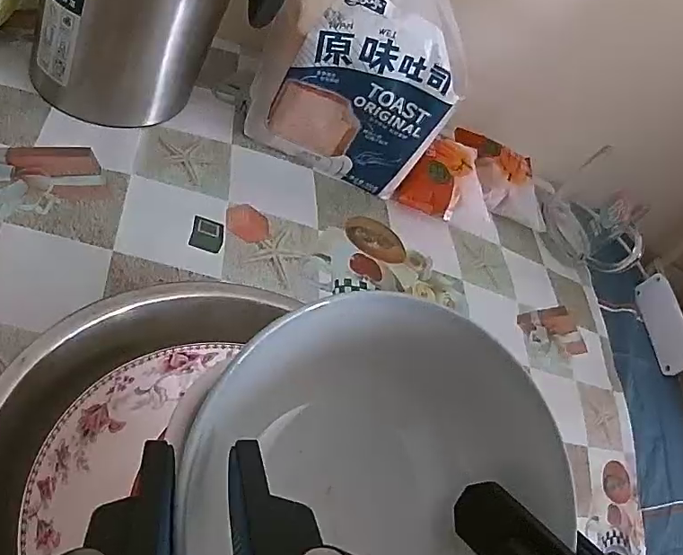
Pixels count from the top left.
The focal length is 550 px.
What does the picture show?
A gripper is at a white bowl beside a flower-patterned plate in a metal basin, on a checkered tablecloth with a bag of toast, small orange packets and a steel container behind.
Is it the spot at pixel (139, 108) or the round metal basin near (20, 409) that's farther from the camera?
spot at pixel (139, 108)
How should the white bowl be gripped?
Gently
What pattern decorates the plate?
Floral
need distance the spot at pixel (134, 107) to the round metal basin near (20, 409)
(in mm) Leave out the unit.
240
Give the depth of the spot at pixel (134, 107) relative to the camera. (in mm) Leave out the unit.
345
Distance of the floral plate near (100, 445) from the lens? (in mm) Leave out the unit.
199
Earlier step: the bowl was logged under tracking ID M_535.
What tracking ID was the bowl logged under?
The bowl was logged under tracking ID M_535.
